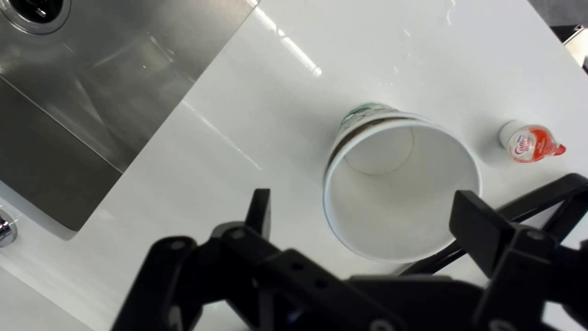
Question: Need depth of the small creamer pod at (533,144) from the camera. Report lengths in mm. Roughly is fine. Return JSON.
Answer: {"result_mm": 282}

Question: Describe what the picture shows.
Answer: A cup and a small red and white creamer pod are on a white counter beside a metal sink, with black gripper parts in the foreground.

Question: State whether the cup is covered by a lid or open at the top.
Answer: The cup is open at the top.

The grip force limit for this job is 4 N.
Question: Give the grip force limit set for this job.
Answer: 4 N

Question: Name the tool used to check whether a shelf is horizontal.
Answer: A spirit level

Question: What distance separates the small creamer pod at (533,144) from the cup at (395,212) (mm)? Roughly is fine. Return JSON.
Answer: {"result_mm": 136}

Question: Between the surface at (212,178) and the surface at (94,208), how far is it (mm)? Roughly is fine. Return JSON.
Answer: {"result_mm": 215}

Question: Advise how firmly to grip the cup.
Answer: Gently, so it isn't crushed.

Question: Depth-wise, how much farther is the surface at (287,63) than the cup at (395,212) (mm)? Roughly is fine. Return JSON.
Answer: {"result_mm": 47}

